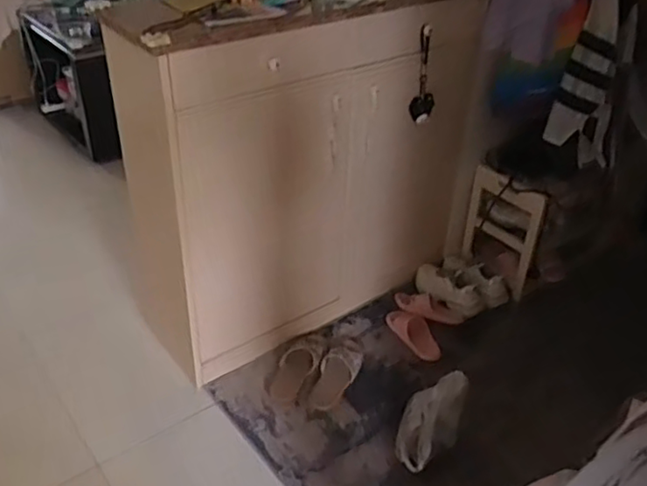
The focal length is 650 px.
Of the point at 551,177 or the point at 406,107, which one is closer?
the point at 406,107

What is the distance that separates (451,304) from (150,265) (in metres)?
0.873

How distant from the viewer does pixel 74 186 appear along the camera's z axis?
266.6 centimetres

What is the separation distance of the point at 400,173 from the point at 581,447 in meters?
0.883

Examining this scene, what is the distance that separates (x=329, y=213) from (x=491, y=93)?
53.2 centimetres

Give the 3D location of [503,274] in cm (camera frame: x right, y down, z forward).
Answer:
(55.5, 9.9, 200.7)

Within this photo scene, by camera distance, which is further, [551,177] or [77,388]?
[551,177]

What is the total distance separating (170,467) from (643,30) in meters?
1.637

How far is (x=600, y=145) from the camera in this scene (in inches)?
68.37

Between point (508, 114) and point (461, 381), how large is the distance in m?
0.716

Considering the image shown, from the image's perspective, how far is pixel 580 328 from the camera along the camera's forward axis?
2110mm

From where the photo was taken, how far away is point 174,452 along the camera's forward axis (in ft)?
5.113

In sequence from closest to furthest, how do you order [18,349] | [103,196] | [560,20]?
[560,20] < [18,349] < [103,196]

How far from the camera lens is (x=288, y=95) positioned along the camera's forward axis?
1.444 m

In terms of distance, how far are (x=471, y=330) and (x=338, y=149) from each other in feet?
2.241

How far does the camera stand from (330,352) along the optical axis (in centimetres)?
178.7

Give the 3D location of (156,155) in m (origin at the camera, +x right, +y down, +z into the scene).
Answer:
(-0.368, -0.193, 1.427)

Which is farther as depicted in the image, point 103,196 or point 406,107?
point 103,196

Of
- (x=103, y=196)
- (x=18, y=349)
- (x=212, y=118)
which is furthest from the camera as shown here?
(x=103, y=196)

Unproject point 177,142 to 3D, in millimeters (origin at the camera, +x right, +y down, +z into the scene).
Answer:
(-306, -211, 1355)

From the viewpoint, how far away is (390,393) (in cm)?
175.0

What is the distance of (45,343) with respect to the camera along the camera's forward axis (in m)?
1.837

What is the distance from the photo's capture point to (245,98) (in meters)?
1.398
